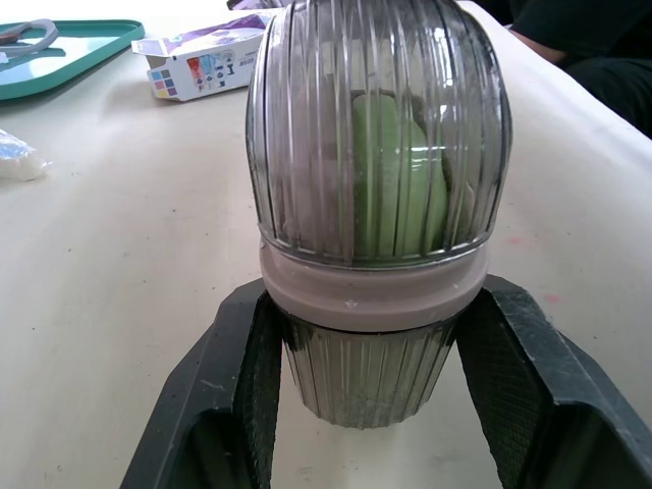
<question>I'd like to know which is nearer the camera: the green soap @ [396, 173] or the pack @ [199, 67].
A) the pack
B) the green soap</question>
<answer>B) the green soap</answer>
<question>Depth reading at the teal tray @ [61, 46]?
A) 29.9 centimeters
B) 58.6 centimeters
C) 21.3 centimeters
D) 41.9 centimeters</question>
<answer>D) 41.9 centimeters</answer>
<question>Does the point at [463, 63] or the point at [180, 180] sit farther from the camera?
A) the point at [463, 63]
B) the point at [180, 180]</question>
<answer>B) the point at [180, 180]</answer>
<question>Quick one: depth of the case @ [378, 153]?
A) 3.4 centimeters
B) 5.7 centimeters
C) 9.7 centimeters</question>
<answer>B) 5.7 centimeters</answer>
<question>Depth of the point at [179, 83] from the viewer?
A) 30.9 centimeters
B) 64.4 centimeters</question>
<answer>A) 30.9 centimeters</answer>
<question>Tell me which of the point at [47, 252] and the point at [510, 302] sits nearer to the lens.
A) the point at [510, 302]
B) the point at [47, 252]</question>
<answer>A) the point at [510, 302]</answer>
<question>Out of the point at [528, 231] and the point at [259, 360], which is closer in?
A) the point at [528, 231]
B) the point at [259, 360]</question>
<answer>B) the point at [259, 360]</answer>
